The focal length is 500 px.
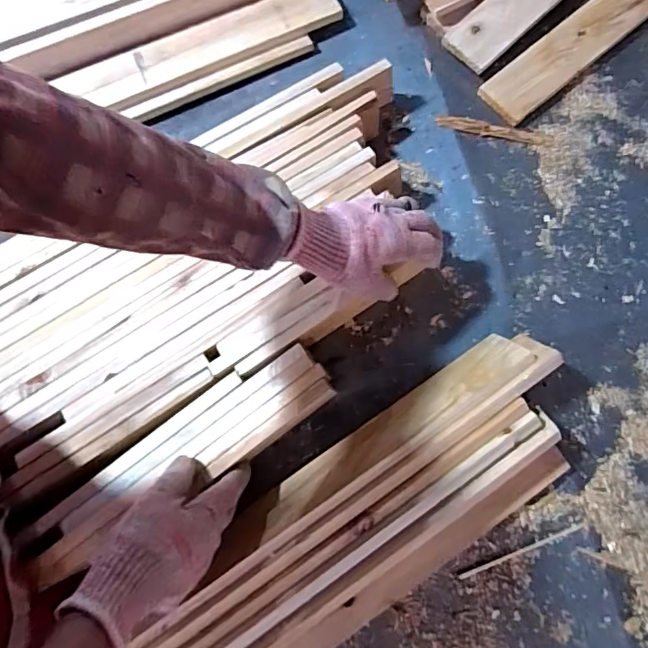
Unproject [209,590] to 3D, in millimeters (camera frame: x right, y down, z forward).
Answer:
(-100, 239, 489)

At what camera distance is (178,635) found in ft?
1.594

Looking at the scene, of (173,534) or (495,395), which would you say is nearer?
(173,534)

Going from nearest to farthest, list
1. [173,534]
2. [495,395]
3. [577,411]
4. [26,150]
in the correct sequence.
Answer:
[26,150] → [173,534] → [495,395] → [577,411]

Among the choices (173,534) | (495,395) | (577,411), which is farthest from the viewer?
(577,411)

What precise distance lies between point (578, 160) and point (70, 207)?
1.847 feet

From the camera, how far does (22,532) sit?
1.646ft

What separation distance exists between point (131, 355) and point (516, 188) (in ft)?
1.565

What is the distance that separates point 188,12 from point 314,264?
42.4cm

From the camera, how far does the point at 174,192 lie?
1.086ft

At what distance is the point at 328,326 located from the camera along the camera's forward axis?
1.798 feet

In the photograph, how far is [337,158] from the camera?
0.547 meters

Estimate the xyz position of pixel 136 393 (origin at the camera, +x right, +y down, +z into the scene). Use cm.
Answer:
(-18.3, 6.6, 52.4)

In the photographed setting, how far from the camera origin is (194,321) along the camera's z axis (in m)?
0.531

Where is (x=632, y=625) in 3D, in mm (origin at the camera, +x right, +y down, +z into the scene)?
(310, 300, 496)

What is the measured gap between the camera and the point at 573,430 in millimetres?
531

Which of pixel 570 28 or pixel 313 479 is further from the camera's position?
pixel 570 28

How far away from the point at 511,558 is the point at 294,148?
0.496m

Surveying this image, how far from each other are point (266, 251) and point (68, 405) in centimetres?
27.3

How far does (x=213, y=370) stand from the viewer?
1.701ft

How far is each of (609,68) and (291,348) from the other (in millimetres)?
547

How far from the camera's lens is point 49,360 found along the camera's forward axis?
53.9 centimetres

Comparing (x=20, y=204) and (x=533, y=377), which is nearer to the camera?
(x=20, y=204)
